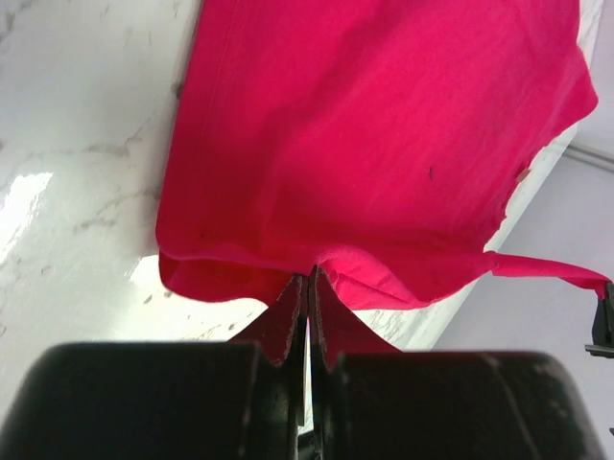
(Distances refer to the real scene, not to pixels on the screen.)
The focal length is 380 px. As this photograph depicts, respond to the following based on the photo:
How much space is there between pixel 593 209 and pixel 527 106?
19.87 inches

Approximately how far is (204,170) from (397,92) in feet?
0.512

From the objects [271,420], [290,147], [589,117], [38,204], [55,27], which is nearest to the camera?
[271,420]

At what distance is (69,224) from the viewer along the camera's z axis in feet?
0.503

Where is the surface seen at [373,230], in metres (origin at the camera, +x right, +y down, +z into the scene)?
(0.055, -0.001, 0.342)

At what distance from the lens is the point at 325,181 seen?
10.21 inches

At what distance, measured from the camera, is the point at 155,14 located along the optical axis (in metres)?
0.138

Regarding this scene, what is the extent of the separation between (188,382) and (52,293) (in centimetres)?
16.7

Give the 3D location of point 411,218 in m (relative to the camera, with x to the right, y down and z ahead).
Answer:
(0.101, -0.013, 0.385)

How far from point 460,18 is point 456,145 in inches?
5.04

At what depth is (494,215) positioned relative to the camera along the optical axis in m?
0.611

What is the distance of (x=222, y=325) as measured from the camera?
0.850 feet

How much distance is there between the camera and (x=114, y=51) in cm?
13.4

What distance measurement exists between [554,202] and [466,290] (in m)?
0.292

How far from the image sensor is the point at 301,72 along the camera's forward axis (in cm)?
19.9

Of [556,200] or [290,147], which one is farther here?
[556,200]

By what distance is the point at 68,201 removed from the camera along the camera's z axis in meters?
0.149

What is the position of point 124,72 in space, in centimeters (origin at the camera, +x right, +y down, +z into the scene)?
(-7.1, -6.0, 14.0)

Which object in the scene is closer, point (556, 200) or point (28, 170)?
point (28, 170)

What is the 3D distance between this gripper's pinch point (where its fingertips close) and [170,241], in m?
0.081

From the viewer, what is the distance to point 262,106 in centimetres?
19.2

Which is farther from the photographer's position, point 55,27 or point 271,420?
point 55,27

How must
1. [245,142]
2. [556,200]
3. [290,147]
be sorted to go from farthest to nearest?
1. [556,200]
2. [290,147]
3. [245,142]

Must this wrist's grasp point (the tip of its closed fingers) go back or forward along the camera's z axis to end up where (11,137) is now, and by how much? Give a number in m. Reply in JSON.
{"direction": "back", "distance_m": 0.023}

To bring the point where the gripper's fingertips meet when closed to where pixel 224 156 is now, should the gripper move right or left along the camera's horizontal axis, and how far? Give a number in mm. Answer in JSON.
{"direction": "left", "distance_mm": 43}

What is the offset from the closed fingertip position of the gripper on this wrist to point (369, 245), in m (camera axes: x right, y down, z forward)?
(0.053, -0.006, 0.191)

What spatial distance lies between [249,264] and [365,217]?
0.129 meters
